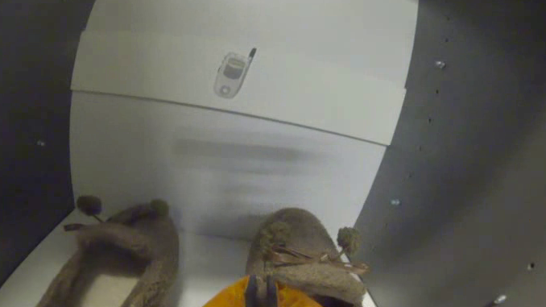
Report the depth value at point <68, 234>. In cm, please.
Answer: 20 centimeters
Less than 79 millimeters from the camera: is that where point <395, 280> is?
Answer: no
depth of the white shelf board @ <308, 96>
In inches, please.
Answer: 10 inches
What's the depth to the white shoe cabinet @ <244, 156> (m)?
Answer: 0.25 meters
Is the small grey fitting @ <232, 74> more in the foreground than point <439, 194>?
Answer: no
